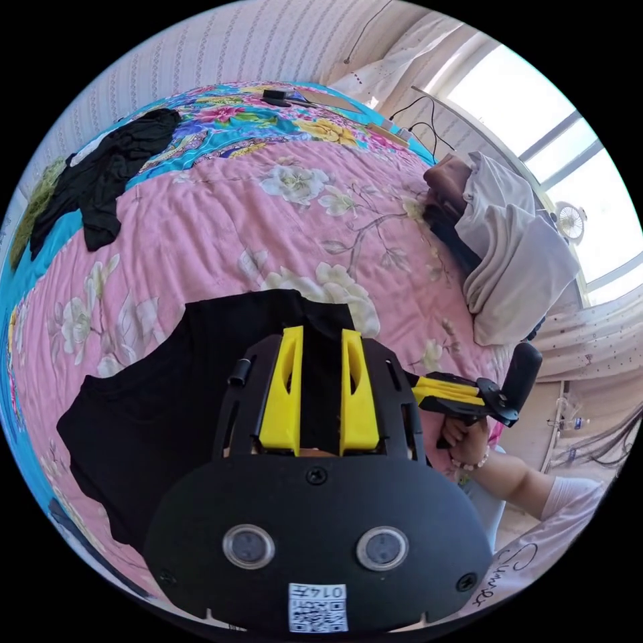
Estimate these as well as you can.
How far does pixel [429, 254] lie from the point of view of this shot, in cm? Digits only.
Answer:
40.2
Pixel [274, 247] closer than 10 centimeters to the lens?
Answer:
No.
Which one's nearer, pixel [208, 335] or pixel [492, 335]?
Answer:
pixel [208, 335]
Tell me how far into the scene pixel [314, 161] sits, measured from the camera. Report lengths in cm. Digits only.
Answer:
35.5
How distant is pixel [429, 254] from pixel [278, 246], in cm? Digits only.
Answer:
35.8
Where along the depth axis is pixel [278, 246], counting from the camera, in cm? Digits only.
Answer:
27.7
